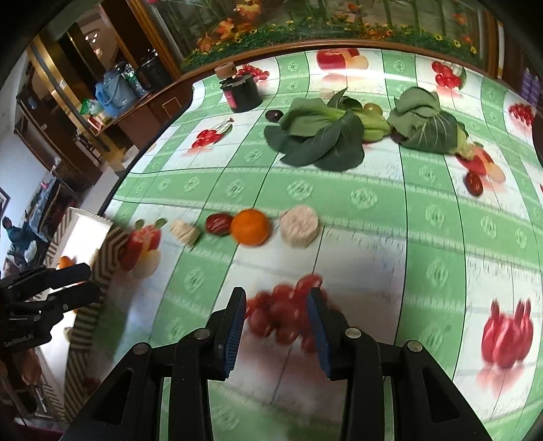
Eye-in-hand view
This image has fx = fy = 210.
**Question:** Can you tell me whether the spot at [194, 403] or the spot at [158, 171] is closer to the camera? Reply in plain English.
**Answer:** The spot at [194, 403] is nearer.

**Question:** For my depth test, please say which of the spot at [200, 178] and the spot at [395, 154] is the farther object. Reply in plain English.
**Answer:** I'd go with the spot at [200, 178].

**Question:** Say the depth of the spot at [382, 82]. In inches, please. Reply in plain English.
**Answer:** The camera is 9.4in from the spot at [382, 82].

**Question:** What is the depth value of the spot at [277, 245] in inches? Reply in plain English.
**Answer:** Roughly 6.6in.

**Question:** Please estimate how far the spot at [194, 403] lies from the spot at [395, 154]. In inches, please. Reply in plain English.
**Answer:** About 9.7in, straight-line.

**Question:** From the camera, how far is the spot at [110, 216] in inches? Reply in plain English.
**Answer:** It's roughly 10.9in from the lens.

